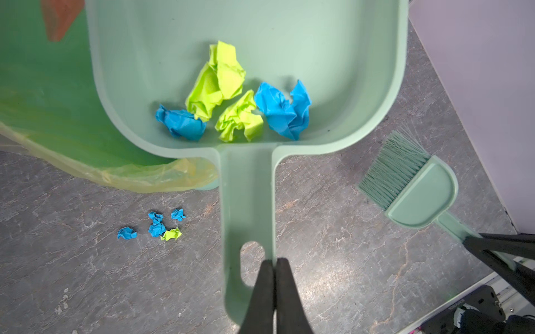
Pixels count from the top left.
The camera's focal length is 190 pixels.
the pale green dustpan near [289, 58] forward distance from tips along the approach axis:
78 millimeters
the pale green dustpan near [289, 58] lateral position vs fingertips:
Right 14 millimeters
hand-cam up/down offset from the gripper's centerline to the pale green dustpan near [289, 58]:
Up 91 millimeters
